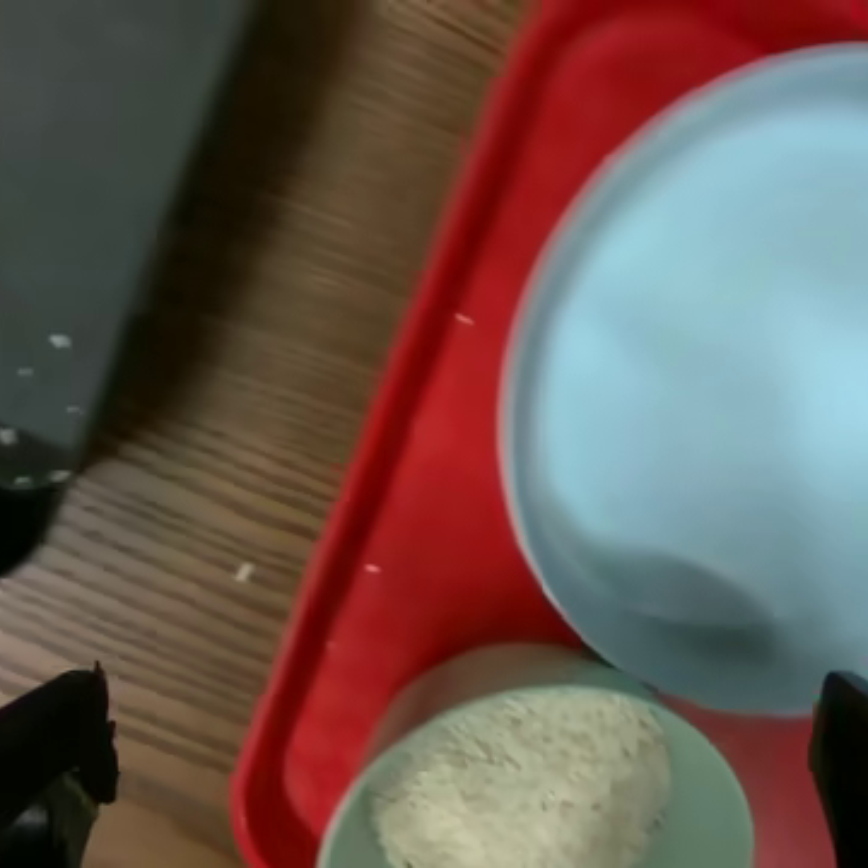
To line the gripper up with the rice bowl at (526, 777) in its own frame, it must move 13.0 centimeters down.
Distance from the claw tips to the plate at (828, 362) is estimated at 18.1 centimeters.
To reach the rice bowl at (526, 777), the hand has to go right.
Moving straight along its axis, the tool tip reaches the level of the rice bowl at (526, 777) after 10.0 centimeters.
